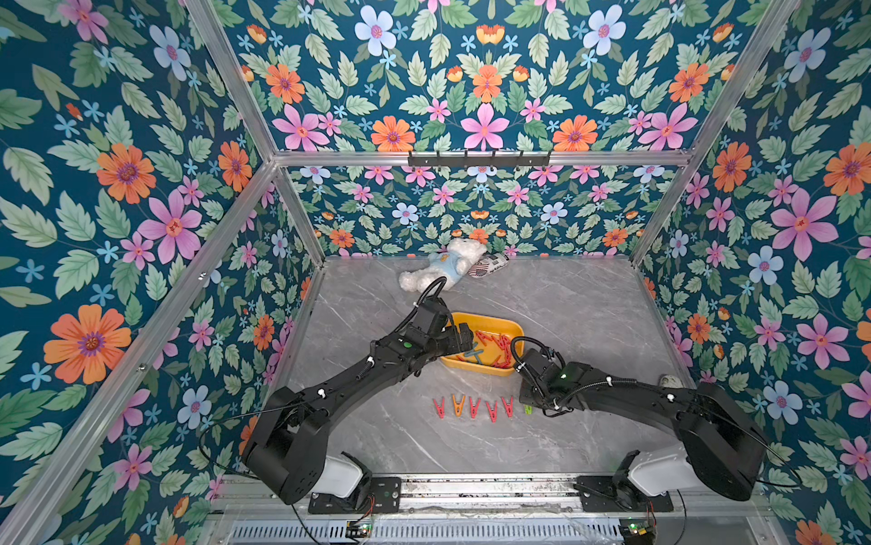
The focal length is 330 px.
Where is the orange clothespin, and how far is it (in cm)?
(458, 405), 87.4 cm
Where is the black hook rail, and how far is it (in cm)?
(466, 161), 93.9 cm
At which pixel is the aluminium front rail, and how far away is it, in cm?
(420, 496), 76.4 cm
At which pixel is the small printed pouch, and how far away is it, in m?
(487, 265), 1.162 m
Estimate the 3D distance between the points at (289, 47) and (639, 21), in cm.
77.6
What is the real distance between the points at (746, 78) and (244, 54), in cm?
116.8
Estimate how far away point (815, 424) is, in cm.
64.6
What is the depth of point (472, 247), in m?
1.130
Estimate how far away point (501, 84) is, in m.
0.811
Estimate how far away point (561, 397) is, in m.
0.620
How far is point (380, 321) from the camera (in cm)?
105.7
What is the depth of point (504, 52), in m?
0.757
